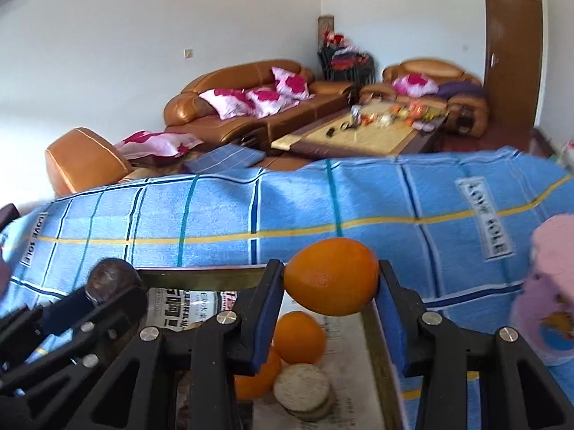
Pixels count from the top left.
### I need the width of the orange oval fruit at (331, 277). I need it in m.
0.038 m

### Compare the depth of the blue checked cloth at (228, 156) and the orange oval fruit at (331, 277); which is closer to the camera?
the orange oval fruit

